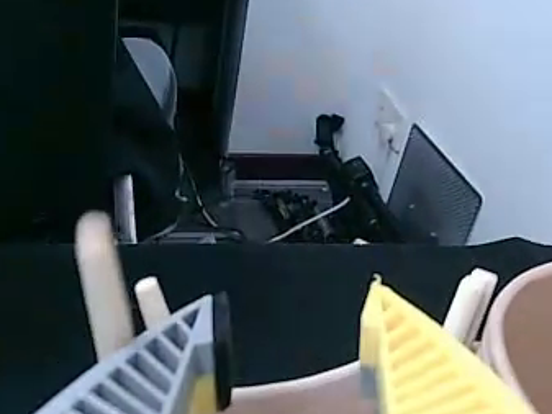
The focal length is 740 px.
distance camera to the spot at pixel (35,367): 44.4 centimetres
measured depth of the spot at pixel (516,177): 109.5 centimetres
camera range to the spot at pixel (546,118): 102.3 centimetres
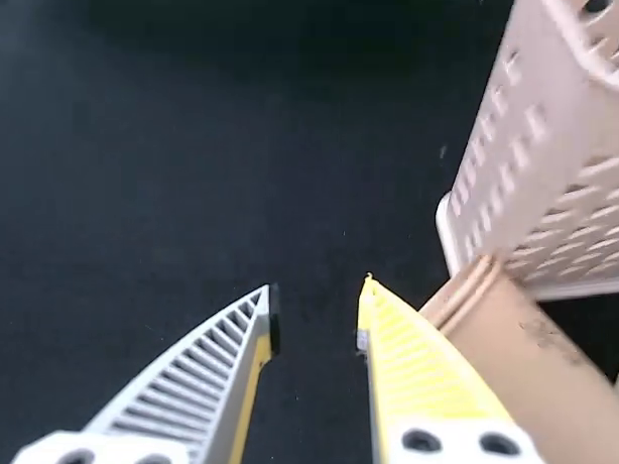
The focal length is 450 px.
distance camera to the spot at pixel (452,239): 26.0 centimetres
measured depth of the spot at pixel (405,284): 26.2 centimetres
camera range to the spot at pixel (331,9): 40.8 centimetres
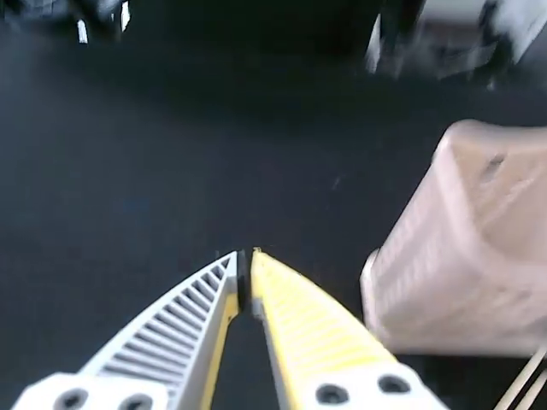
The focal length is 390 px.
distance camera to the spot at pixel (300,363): 8.6 centimetres
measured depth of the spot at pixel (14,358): 30.2 centimetres
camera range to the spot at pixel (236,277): 12.1 centimetres
